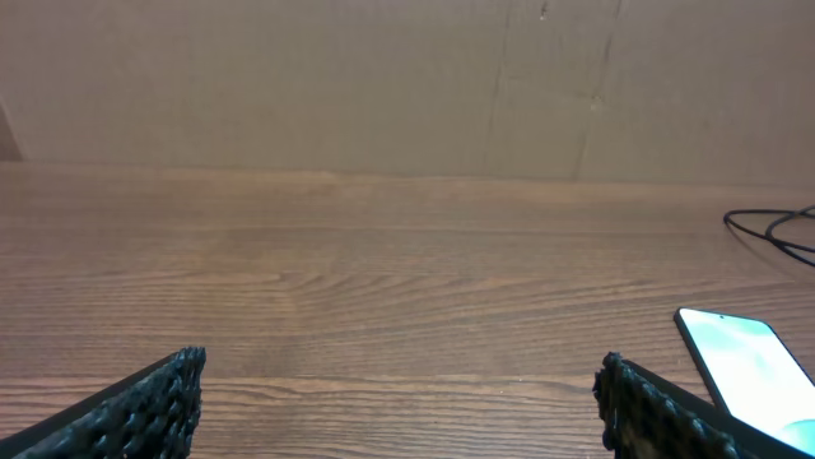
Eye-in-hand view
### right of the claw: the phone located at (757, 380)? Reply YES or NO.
YES

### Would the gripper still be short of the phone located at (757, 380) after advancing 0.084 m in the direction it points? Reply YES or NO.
YES

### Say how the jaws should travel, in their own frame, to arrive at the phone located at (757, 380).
right: 0.259 m; down: 0.161 m; forward: 0.154 m

